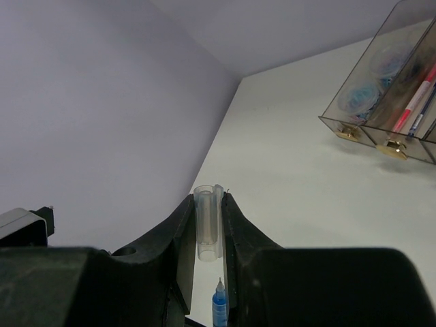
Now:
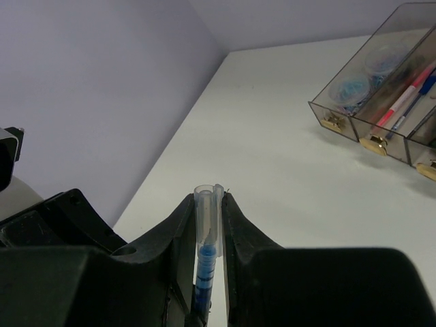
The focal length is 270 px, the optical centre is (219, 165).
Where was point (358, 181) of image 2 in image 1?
[384, 189]
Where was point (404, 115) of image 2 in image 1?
[421, 113]
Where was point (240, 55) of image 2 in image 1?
[252, 79]
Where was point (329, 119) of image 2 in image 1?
[343, 130]
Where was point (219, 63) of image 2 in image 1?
[233, 90]
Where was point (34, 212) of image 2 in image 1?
moved
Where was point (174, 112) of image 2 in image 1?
[197, 145]
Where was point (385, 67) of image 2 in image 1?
[391, 67]
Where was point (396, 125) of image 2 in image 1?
[415, 124]
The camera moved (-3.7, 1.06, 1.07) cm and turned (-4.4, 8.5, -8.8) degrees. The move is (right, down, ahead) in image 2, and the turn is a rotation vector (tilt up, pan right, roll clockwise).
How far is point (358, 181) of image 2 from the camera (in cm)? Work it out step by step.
In image 1: (384, 189)
Lens distortion: small
Corrected for the turn = (384, 189) rotated by (4.4, -8.5, 8.8) degrees = (329, 187)
Disparity in x = 329 - 358 = -29 px
Pixels from centre = 329 - 219 = 110 px
Depth = (focal length * move right - pixels from centre * move ahead) / disparity = (270 * (-3.7) - 110 * 1.07) / (-29) = (-999 - 117.7) / (-29) = -1116.7 / (-29) = 38.5 cm
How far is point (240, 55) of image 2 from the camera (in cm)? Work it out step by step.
In image 1: (252, 79)
Lens distortion: small
Corrected for the turn = (252, 79) rotated by (4.4, -8.5, 8.8) degrees = (227, 60)
Disparity in x = 227 - 240 = -13 px
Pixels from centre = 227 - 219 = 8 px
Depth = (focal length * move right - pixels from centre * move ahead) / disparity = (270 * (-3.7) - 8 * 1.07) / (-13) = (-999 - 8.56) / (-13) = -1007.56 / (-13) = 77.5 cm
